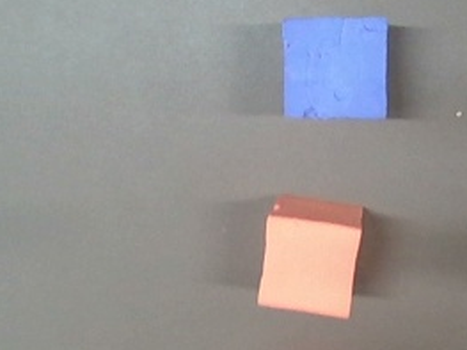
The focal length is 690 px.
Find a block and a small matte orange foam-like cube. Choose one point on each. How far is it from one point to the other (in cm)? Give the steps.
Block: at (336, 55), depth ≈ 40.7 cm
Small matte orange foam-like cube: at (311, 233), depth ≈ 42.9 cm
Offset across the image ≈ 10.6 cm
Depth offset = 42.9 - 40.7 = 2.2 cm
Total distance = sqrt(offset across the image^2 + depth offset^2) = sqrt(10.6^2 + 2.2^2) = 10.8 cm
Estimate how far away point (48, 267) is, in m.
0.51
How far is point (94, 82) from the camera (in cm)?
47.5
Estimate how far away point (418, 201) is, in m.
0.48
